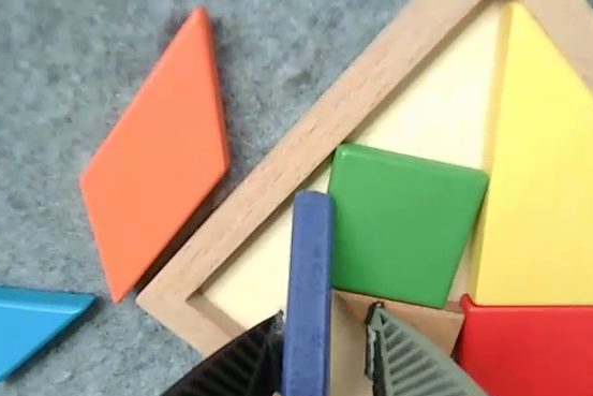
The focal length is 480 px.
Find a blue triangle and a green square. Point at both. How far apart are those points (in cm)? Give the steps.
Blue triangle: at (13, 321), depth: about 13.1 cm
Green square: at (405, 208), depth: about 11.4 cm
Difference in the image plane: about 10.6 cm
Depth difference = 13.1 - 11.4 = 1.7 cm
Total distance = sqrt(difference in the image plane^2 + depth difference^2) = sqrt(10.6^2 + 1.7^2) = 10.7 cm
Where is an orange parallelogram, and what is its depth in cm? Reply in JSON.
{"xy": [163, 156], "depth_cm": 11.2}
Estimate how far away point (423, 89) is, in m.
0.111
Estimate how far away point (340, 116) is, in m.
0.108
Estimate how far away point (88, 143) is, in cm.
12.1
